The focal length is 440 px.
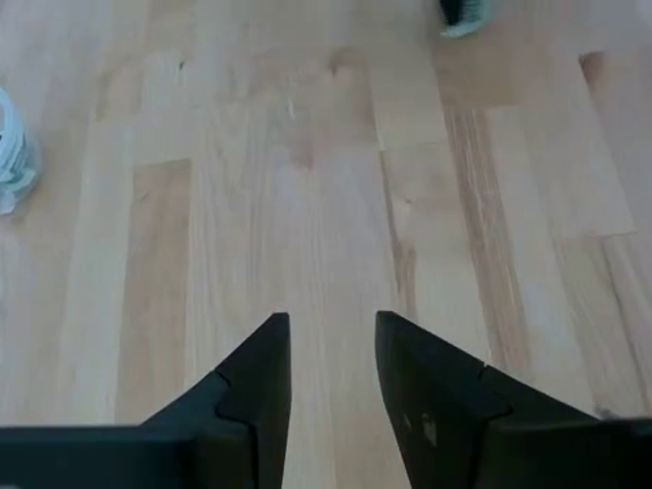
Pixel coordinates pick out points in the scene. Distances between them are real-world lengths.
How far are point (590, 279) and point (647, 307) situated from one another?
0.031 metres

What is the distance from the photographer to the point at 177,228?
31.2cm

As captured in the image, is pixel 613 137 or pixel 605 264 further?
pixel 613 137

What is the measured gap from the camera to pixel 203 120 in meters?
0.342

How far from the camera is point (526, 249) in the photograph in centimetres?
27.8

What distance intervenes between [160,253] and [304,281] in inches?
4.26

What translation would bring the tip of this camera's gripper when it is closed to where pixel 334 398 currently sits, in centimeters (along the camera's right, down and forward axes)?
(0.4, 7.1, 15.1)

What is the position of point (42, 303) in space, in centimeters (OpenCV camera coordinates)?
(-20.9, 4.4, 30.5)

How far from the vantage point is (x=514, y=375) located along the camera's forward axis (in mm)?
254

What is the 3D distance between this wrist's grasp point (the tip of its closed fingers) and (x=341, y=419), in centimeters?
16.8

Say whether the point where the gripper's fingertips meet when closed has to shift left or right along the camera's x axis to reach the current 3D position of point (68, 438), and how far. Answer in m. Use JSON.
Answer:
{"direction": "left", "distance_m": 0.021}

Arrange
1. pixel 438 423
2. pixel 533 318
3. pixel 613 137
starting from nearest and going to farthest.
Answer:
pixel 438 423 → pixel 533 318 → pixel 613 137

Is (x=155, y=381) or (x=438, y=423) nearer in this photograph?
(x=438, y=423)

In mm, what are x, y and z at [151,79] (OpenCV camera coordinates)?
(-149, -141, 365)

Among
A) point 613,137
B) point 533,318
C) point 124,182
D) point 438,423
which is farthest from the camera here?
point 124,182

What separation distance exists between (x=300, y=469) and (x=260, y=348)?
0.655ft

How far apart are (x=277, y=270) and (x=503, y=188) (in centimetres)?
15.5

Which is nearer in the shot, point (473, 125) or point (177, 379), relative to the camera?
point (177, 379)

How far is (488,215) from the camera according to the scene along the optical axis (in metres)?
0.288

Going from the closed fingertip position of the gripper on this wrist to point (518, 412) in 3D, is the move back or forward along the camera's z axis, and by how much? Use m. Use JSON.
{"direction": "back", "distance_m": 0.049}

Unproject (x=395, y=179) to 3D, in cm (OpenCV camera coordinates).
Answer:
(4.7, -4.4, 30.4)

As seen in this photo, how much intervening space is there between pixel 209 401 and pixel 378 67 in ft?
1.057

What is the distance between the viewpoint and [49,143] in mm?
356

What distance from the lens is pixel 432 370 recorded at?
7.6cm

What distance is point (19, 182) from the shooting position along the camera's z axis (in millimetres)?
320

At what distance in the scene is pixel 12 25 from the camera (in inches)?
16.31

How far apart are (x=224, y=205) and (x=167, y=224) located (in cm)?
4.5
